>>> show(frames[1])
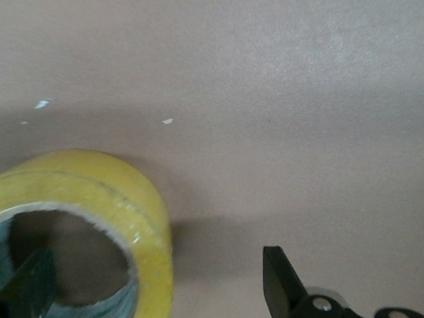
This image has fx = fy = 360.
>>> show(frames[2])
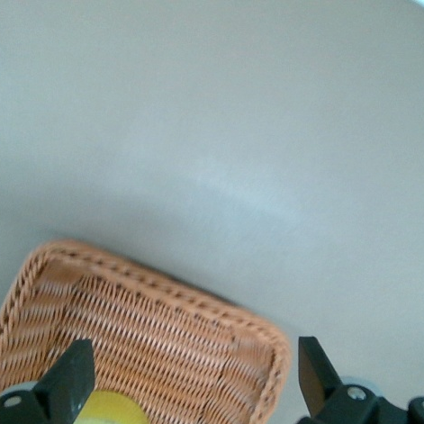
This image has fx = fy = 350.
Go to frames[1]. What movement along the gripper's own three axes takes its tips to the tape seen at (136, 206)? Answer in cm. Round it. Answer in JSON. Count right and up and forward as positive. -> {"right_cm": -1, "up_cm": 3, "forward_cm": -2}
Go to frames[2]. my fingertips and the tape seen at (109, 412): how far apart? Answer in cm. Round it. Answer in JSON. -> {"value_cm": 22}
